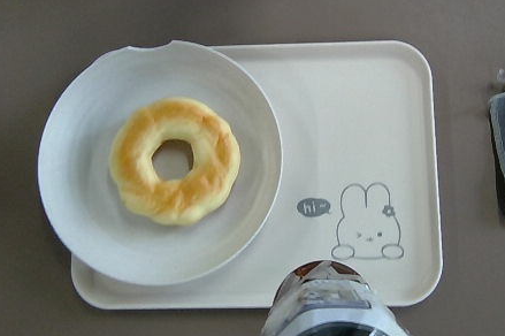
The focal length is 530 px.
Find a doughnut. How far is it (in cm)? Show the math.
Location: (180, 201)
Endpoints: (118, 190), (231, 133)
Apparent size = √((231 − 118)² + (190 − 133)²) = 127 px
Physical size ≈ 10.2 cm
Depth = focal length × physical size / apparent size = 530 × 10.2 / 127 = 42.6 cm
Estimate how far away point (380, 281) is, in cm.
44.2
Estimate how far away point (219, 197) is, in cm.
43.4
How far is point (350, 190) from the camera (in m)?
0.457
